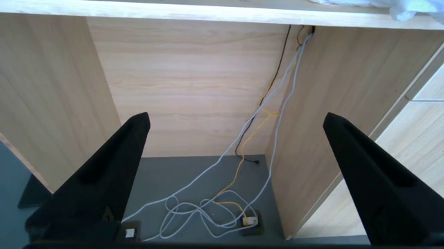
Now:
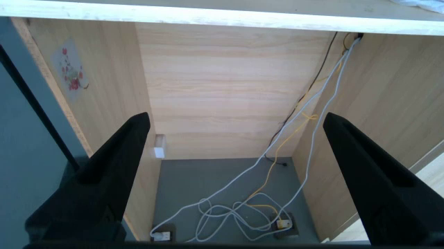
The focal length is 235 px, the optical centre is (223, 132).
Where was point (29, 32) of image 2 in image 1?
out of view
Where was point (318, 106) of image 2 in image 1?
[281, 103]
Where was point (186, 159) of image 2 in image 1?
[158, 156]
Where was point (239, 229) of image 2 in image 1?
[204, 226]
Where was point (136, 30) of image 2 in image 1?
[88, 28]
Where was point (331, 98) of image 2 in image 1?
[289, 94]
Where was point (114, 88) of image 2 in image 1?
[51, 82]
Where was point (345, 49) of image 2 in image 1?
[299, 45]
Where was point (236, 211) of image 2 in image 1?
[202, 208]
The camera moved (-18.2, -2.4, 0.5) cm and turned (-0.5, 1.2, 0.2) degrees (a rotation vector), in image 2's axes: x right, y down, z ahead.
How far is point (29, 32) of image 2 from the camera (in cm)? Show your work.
Match in image 1: out of view, so can't triangulate
Depth ≈ 29.4 cm
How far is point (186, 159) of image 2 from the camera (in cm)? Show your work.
Match in image 1: (158, 156)
Lens distortion: small
Without the rotation = (158, 156) rotated by (0.5, -1.2, -0.2) degrees = (153, 154)
Parallax in x = 153 - 186 = -33 px
Pixels from centre = 153 - 223 = -70 px
Depth = (focal length · move right - pixels from centre · move ahead) / parallax = (235 · (-18.2) - (-70) · 0.5) / (-33) = (-4277 - (-35)) / (-33) = -4242 / (-33) = 128.5 cm
